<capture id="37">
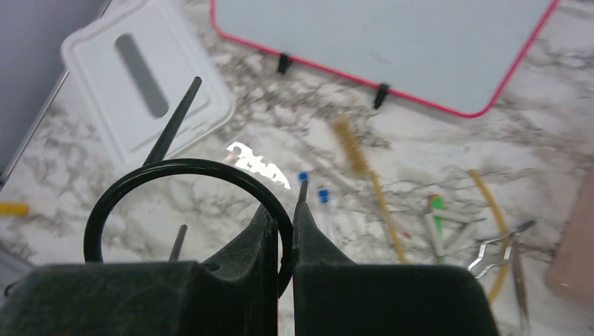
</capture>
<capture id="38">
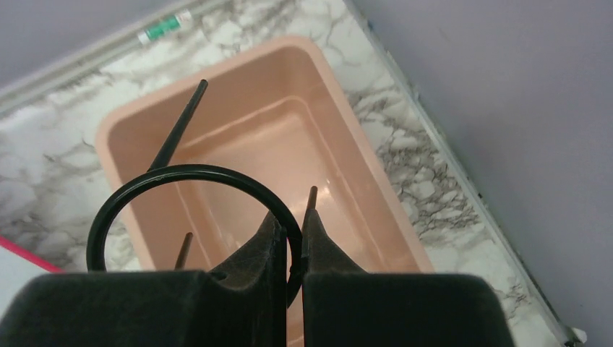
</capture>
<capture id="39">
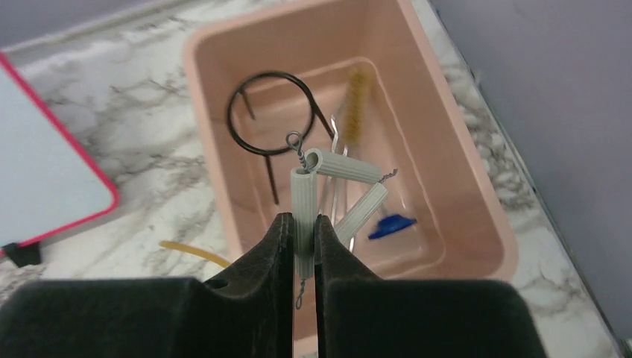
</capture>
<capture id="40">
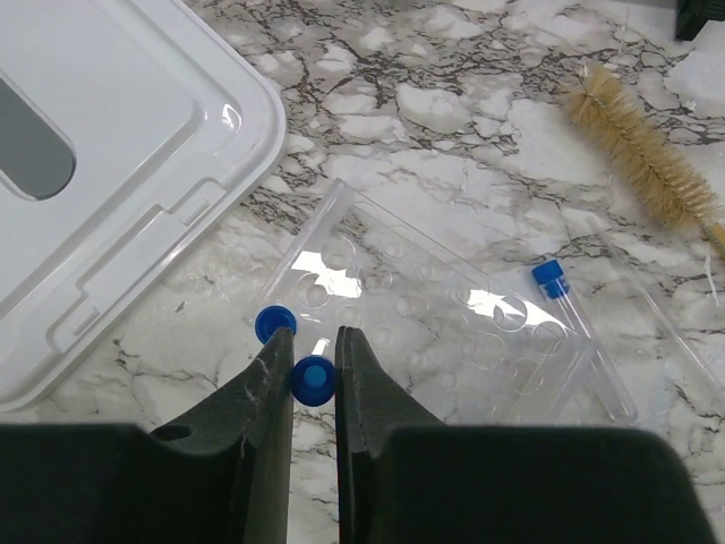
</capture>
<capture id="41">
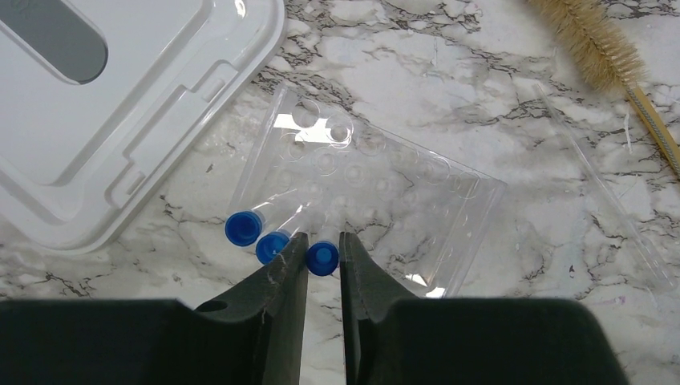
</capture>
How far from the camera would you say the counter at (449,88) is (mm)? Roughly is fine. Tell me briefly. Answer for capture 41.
The depth at the counter at (449,88) is 214 mm.
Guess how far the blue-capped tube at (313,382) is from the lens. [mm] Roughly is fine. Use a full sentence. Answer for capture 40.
The camera's distance to the blue-capped tube at (313,382) comes out to 125 mm.
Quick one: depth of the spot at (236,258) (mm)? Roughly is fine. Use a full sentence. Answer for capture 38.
The distance between the lens and the spot at (236,258) is 86 mm.
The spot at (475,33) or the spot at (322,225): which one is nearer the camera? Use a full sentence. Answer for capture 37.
Of the spot at (475,33) and the spot at (322,225), the shallower in depth is the spot at (475,33).
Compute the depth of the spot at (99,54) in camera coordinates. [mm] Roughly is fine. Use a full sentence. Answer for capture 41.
The camera's distance to the spot at (99,54) comes out to 197 mm.
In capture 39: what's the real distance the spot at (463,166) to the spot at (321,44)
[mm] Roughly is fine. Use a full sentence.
The spot at (463,166) and the spot at (321,44) sit about 194 mm from each other.
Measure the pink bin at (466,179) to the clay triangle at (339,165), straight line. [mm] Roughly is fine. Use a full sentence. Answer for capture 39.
The vector from the pink bin at (466,179) to the clay triangle at (339,165) has a length of 166 mm.
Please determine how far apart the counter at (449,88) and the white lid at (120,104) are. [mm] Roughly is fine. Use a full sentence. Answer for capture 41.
The distance from the counter at (449,88) to the white lid at (120,104) is 195 mm.
